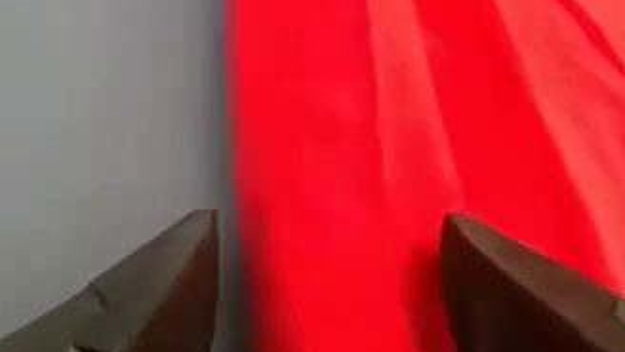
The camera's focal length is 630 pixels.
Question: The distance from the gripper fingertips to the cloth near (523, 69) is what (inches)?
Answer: About 3.0 in.

